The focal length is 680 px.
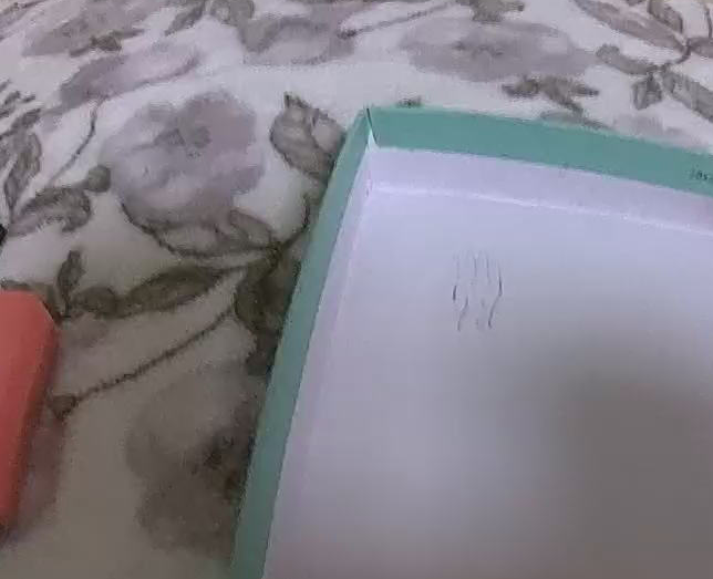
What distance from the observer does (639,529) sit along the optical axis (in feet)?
0.468

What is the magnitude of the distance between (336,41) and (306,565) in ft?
0.721

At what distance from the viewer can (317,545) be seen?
14.7 cm

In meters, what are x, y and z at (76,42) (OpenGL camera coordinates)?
(-0.145, 0.135, -0.316)

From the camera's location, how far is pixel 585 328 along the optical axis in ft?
0.589

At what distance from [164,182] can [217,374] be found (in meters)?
0.086

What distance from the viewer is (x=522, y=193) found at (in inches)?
8.20

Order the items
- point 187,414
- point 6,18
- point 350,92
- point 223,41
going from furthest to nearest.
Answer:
point 6,18 > point 223,41 > point 350,92 > point 187,414

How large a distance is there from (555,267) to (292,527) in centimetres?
10.5

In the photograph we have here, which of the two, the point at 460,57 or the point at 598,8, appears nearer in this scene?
the point at 460,57

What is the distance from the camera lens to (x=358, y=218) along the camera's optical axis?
0.204 metres

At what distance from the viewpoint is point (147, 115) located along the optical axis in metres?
0.261

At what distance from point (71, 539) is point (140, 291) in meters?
0.077

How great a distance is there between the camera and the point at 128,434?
0.566ft

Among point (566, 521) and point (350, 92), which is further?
point (350, 92)

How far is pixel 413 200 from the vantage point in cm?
21.2

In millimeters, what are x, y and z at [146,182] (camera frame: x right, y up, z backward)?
(-74, 41, -234)

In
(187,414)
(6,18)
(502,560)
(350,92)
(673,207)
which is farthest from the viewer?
(6,18)

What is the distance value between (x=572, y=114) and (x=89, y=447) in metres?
0.199

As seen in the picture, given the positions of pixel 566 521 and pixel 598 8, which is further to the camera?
pixel 598 8

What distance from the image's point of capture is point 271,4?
31.3 centimetres

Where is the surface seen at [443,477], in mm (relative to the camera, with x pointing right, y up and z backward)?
(20, -44, -155)

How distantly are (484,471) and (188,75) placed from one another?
0.690 feet
